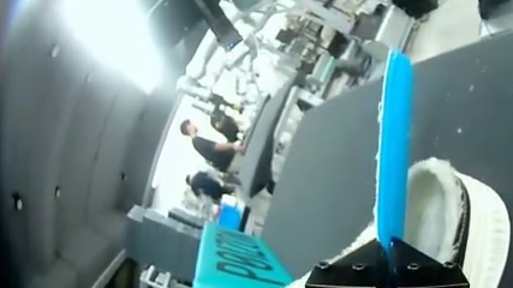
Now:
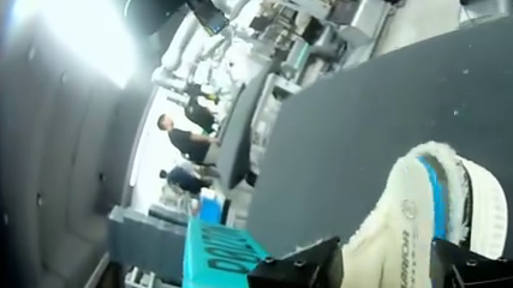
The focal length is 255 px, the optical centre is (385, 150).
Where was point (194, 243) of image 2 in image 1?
[206, 246]
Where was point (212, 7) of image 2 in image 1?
[227, 25]
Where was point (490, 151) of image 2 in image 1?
[494, 169]
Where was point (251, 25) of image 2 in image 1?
[277, 38]
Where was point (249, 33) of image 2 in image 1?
[275, 45]
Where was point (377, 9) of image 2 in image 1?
[401, 23]
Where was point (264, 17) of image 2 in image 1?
[291, 30]
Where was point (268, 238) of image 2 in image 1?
[282, 246]
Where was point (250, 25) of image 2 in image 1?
[276, 38]
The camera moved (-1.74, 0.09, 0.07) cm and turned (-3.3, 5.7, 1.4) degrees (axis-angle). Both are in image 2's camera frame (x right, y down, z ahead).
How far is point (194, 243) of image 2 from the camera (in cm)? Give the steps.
In image 1: (206, 246)
Lens distortion: too large to triangulate
Depth ≈ 29.4 cm
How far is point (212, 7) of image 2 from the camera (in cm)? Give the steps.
In image 1: (227, 25)
Lens distortion: too large to triangulate
Depth ≈ 20.4 cm
